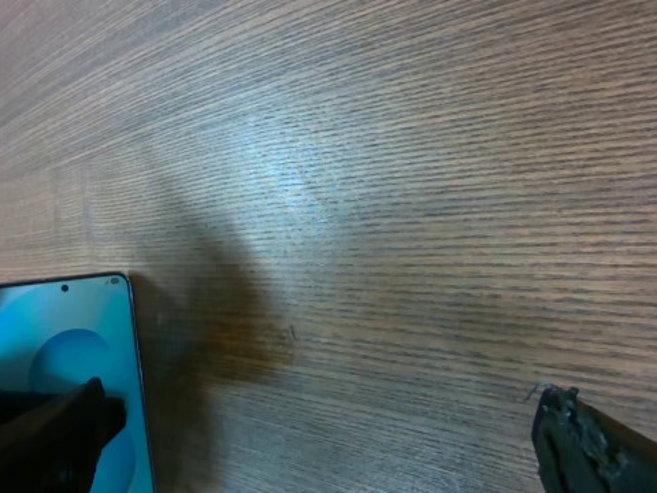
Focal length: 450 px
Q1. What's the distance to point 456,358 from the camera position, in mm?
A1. I'd say 146 mm.

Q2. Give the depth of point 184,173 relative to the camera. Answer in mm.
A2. Depth: 214 mm.

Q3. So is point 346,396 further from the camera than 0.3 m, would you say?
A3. No

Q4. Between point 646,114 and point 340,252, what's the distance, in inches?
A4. My estimate is 4.0 in.

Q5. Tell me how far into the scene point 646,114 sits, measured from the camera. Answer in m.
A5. It's about 0.116 m away.

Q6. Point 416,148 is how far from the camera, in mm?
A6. The camera is 150 mm from point 416,148.

